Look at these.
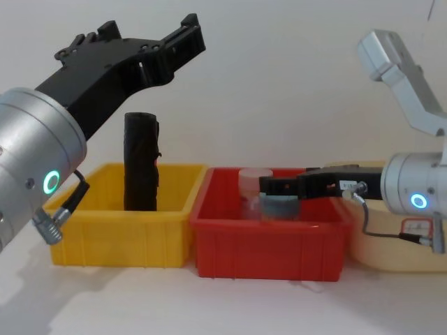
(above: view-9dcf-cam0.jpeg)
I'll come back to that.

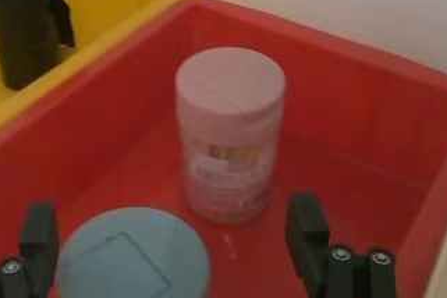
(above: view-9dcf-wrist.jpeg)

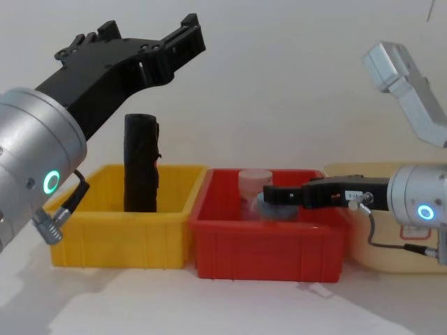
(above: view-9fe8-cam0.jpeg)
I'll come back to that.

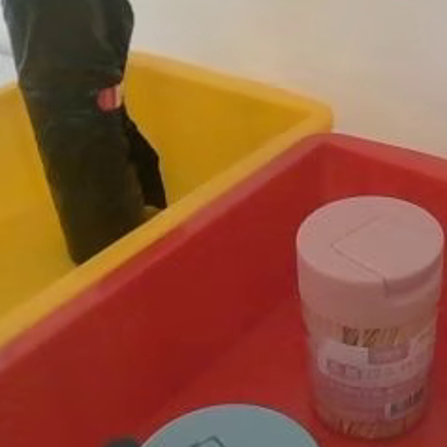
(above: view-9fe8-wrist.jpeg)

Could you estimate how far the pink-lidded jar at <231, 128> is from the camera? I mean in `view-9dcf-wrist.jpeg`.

About 23.7 centimetres

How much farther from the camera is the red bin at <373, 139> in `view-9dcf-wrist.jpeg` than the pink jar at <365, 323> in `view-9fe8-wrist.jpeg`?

5.3 centimetres

